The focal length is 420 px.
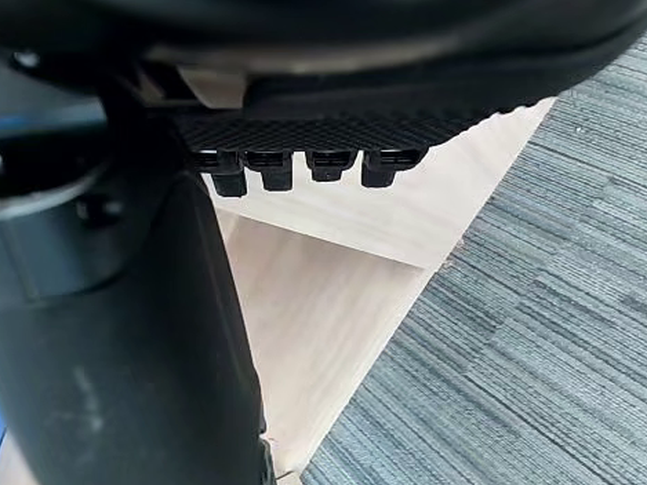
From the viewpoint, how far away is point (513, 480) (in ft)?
1.734

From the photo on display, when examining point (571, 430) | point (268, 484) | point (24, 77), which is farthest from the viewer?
point (571, 430)

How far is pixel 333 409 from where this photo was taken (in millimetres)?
654

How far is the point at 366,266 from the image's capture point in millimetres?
624

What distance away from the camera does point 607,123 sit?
1.760 feet

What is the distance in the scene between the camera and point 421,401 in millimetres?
606

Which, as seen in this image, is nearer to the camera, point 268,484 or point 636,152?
point 268,484

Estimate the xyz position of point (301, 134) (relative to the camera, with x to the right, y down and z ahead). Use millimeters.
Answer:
(-4, -19, 76)

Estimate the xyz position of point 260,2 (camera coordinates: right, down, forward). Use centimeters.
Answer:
(-0.6, -2.4, 4.4)

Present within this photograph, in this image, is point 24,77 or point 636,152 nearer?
point 24,77

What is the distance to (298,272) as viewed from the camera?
0.684 m

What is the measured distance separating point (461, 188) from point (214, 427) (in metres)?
0.521

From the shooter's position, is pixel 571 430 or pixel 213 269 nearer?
pixel 213 269

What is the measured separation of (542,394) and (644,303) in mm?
159

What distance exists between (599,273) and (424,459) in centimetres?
34.7

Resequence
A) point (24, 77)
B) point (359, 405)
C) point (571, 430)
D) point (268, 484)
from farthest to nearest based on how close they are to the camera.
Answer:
point (359, 405), point (571, 430), point (268, 484), point (24, 77)

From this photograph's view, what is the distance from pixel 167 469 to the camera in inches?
2.18

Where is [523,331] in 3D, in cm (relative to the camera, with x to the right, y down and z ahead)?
(26.5, 11.8, 54.9)

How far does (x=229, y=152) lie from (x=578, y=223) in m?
0.561

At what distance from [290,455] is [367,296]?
29.7 cm

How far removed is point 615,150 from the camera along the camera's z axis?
52.7cm

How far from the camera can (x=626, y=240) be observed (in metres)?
0.507

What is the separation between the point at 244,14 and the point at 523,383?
1.979ft
